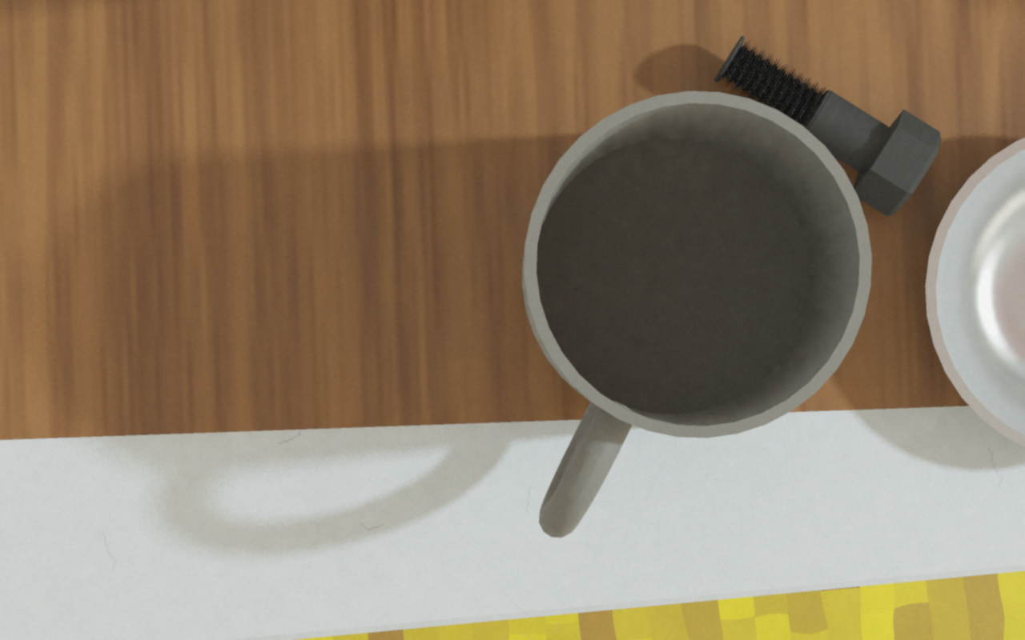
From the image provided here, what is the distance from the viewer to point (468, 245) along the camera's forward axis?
2.233ft

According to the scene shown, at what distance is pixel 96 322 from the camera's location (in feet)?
2.23

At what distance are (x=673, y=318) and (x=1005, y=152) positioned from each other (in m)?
0.10

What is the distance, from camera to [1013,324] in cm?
67.7

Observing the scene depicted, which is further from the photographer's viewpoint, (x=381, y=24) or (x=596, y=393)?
(x=381, y=24)

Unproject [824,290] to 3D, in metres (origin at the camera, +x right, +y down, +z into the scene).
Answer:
(0.086, -0.008, 0.642)

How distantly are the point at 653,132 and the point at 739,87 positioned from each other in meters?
0.04

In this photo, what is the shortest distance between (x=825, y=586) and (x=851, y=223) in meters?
0.14

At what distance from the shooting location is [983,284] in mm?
676

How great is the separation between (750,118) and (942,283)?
0.337 feet

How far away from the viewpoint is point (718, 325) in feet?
2.22

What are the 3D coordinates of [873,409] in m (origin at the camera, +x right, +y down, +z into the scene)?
(0.105, 0.026, 0.680)

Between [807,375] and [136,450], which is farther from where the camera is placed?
[136,450]

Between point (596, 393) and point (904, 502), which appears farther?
point (904, 502)

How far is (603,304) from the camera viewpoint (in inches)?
26.63

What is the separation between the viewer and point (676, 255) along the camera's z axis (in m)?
0.68

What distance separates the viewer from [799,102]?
2.178 feet

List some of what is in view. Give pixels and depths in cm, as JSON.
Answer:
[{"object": "mug", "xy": [689, 277], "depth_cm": 67.7}]
